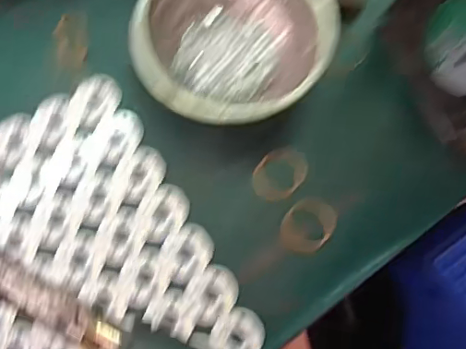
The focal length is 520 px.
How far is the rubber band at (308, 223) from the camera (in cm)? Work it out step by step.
Edge pixels: (280, 226), (336, 226)
Real span ≈ 3.8 cm
Span in the image = 336 − 280 = 56 px
Distance from the camera = focal length × real span ÷ span in the image = 520 × 3.8 ÷ 56 = 35.3 cm
